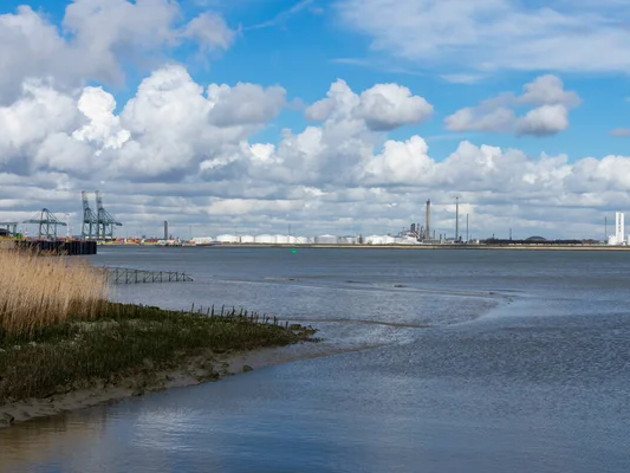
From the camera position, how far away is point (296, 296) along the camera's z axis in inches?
2399

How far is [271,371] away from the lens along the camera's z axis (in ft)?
82.7

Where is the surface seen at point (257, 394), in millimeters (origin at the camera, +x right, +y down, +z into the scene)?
(-1628, 4438, 21367)

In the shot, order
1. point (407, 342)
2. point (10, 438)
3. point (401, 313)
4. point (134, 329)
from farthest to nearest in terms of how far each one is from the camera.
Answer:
point (401, 313), point (407, 342), point (134, 329), point (10, 438)

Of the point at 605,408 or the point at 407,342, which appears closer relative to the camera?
the point at 605,408

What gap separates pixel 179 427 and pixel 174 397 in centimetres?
330

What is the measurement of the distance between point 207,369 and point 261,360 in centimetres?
330

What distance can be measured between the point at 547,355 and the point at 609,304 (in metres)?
28.7

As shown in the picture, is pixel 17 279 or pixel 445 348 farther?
pixel 445 348

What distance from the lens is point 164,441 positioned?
52.5ft

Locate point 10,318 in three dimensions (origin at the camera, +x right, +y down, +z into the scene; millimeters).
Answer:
(-9787, 2637, 24491)

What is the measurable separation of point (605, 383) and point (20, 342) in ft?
58.7

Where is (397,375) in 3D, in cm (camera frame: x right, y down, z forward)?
(268, 450, 2454)

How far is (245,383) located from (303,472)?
29.6 ft

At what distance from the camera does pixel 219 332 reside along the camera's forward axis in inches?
1147

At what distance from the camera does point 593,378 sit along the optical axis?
2406cm

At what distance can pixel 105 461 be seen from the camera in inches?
573

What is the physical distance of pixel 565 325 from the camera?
39.8 meters

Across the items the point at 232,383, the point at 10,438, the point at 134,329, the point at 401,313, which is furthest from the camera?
the point at 401,313

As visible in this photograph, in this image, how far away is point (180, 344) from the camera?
86.7 ft

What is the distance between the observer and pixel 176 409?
1897 cm

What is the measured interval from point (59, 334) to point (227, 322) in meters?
9.05

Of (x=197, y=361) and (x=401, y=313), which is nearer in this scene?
(x=197, y=361)
